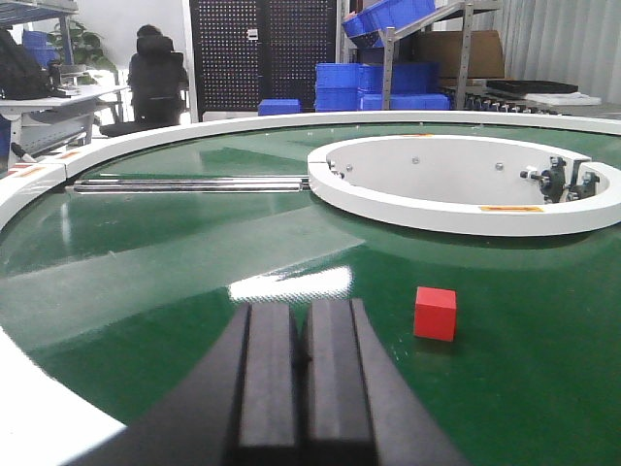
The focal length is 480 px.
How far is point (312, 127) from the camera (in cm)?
164.4
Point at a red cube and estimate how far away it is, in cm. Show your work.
Location: (436, 313)
Edges: (432, 339), (438, 289)
Apparent span = √((438 − 432)² + (339 − 289)²) = 50 px
Actual span ≈ 4.8 cm
Distance from the camera = focal length × actual span ÷ apparent span = 480 × 4.8 ÷ 50 = 46.1 cm
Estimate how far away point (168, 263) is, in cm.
61.9
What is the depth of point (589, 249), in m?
0.629
